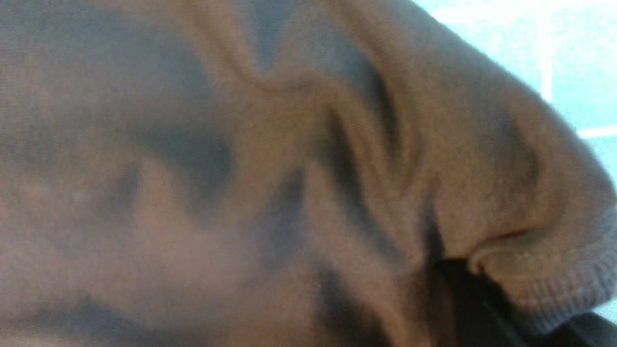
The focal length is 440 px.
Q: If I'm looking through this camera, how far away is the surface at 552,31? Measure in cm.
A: Roughly 12.5 cm.
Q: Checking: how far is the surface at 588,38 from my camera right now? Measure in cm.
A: Roughly 12.5 cm.
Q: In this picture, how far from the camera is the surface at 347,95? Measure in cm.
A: Roughly 12.6 cm.
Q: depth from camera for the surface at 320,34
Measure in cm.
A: Roughly 12.5 cm.
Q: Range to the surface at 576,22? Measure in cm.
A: Roughly 12.4 cm.
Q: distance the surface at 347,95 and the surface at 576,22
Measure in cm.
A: Roughly 6.8 cm.
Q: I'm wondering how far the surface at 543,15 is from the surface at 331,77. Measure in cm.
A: Roughly 6.2 cm.
